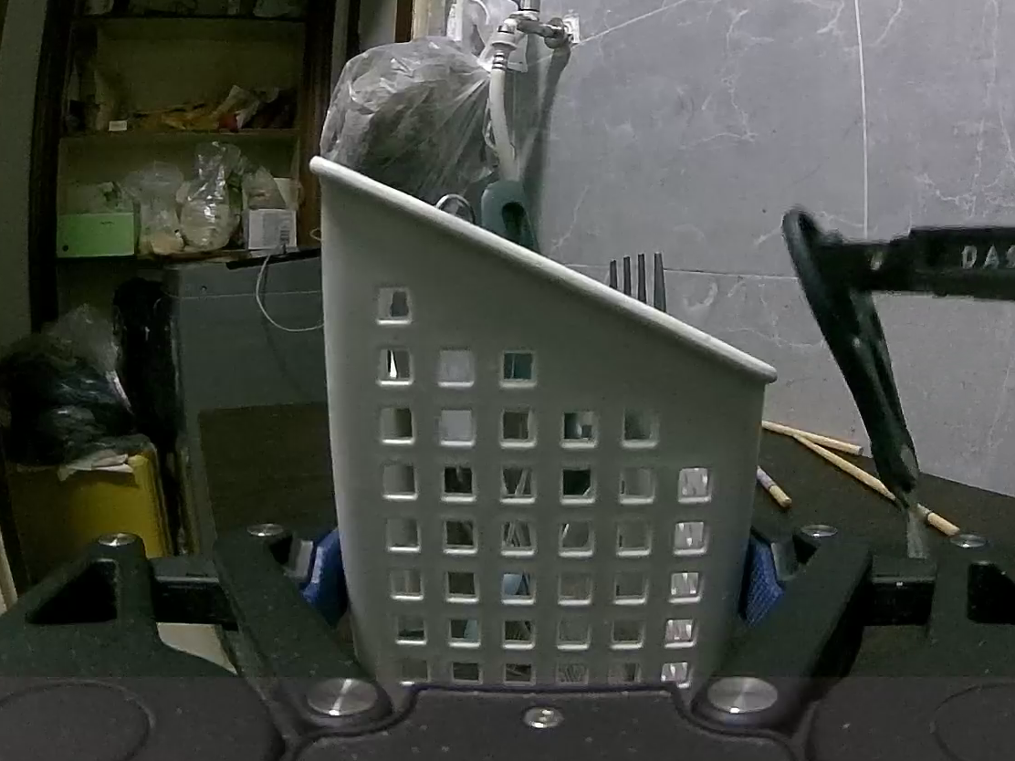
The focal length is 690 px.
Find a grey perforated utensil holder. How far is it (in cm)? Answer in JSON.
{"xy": [537, 437], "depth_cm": 10.4}
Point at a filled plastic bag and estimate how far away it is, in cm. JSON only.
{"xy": [409, 109], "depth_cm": 75.3}
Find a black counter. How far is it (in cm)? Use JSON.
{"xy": [1011, 510], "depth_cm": 38.2}
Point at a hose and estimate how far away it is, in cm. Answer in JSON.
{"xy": [499, 105], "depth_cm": 84.6}
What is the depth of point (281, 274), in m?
1.23
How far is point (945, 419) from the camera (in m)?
0.46
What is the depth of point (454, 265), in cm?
10.0
